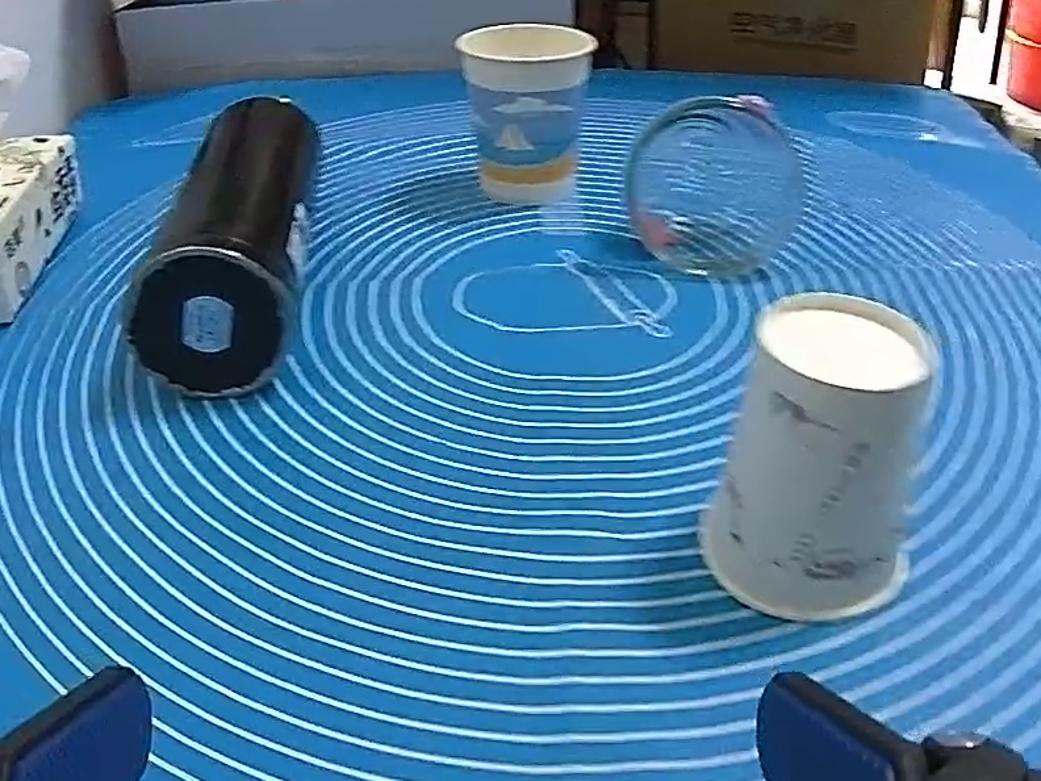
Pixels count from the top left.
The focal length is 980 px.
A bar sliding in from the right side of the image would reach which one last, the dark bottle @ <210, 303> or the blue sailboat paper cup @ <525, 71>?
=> The dark bottle
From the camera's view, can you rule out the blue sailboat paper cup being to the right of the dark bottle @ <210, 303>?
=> No
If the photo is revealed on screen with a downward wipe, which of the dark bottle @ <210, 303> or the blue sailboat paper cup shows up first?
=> The blue sailboat paper cup
